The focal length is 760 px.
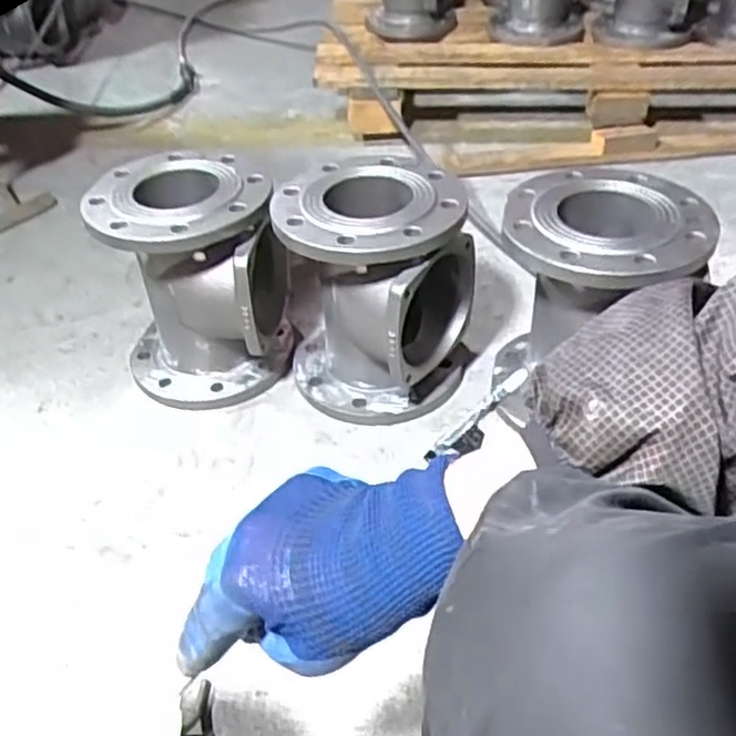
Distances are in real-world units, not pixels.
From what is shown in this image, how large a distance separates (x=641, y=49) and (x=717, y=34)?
0.140 meters

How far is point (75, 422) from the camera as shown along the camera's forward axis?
0.930m

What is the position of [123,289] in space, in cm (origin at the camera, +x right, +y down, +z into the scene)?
(-36.5, -11.7, 113.2)

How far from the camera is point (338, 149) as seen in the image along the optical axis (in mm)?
1500

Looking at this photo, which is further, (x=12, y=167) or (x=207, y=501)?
(x=12, y=167)

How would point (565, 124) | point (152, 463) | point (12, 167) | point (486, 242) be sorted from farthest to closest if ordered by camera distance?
point (565, 124) > point (12, 167) > point (486, 242) > point (152, 463)

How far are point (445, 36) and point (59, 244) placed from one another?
2.940 feet

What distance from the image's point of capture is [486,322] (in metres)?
1.057

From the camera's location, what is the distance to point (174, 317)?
897 mm

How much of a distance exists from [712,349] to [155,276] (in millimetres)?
667

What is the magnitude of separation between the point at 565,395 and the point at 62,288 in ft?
3.275

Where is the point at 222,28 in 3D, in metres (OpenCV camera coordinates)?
(-0.356, -0.831, 1.853)

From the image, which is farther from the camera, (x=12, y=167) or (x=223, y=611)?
(x=12, y=167)

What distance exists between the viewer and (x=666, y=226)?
2.445ft

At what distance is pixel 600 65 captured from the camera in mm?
1477

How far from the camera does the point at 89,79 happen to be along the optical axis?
1.623 m

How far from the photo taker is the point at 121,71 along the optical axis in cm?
163.9

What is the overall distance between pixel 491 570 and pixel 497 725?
0.043 m

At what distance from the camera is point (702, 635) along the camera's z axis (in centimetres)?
19.2

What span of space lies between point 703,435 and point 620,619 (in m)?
0.120

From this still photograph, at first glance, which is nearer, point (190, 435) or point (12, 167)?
point (190, 435)

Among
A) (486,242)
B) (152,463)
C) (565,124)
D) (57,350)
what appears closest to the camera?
(152,463)

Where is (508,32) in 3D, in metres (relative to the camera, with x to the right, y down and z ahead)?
(0.286, -0.683, 1.543)
